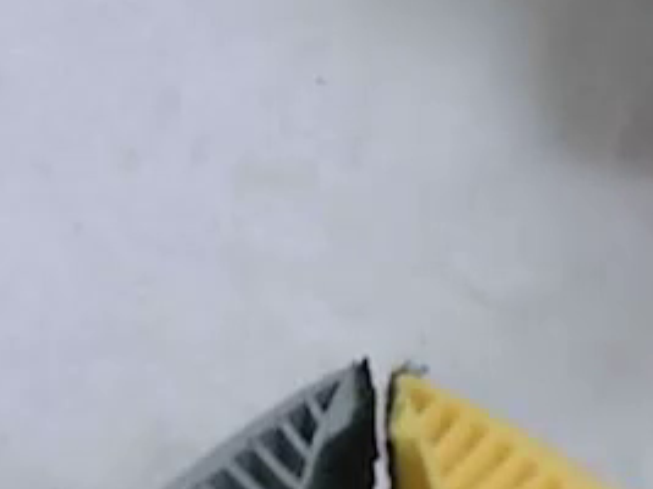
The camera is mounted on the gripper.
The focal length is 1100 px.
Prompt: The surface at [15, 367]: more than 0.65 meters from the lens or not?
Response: no

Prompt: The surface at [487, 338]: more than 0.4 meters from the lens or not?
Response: no

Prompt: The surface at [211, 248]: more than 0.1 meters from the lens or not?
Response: yes

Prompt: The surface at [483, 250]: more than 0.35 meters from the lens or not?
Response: no

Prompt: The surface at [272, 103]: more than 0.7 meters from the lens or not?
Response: no

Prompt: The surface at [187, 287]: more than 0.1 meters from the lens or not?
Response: yes

